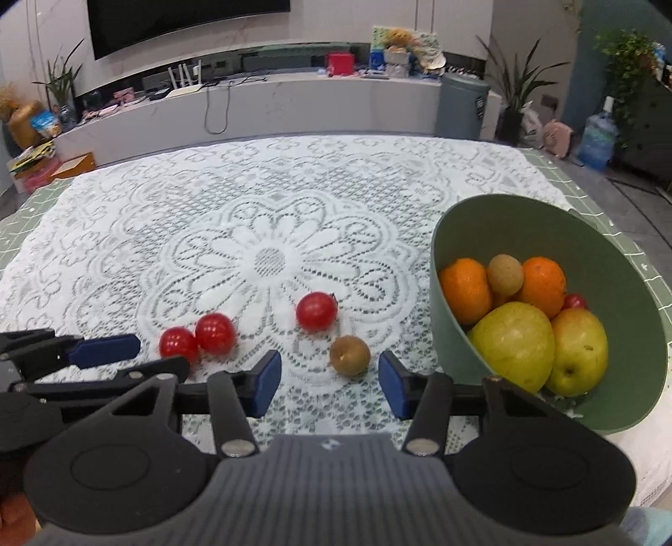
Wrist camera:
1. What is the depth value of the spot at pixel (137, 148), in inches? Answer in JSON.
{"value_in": 58.2}
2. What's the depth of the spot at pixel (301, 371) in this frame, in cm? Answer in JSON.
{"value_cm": 21.1}
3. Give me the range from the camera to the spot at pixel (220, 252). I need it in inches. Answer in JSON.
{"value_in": 11.7}
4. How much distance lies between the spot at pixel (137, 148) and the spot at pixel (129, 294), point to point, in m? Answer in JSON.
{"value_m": 1.741}
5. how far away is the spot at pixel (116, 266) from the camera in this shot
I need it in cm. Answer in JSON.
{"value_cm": 28.5}
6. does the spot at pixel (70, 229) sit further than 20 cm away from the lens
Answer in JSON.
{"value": true}
